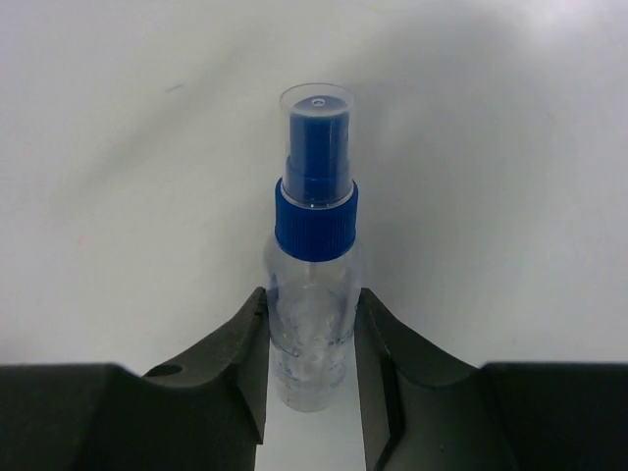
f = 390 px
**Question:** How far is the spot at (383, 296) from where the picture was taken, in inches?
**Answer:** 6.4 inches from the camera.

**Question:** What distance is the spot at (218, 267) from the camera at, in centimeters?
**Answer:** I'd say 18.3 centimeters.

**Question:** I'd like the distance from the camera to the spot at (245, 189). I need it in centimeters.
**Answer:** The spot at (245, 189) sits about 16.3 centimeters away.

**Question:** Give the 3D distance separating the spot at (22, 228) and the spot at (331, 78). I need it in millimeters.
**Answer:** roughly 198 millimeters

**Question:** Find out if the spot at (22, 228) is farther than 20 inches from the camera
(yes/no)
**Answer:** No

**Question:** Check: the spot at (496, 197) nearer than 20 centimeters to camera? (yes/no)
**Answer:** Yes

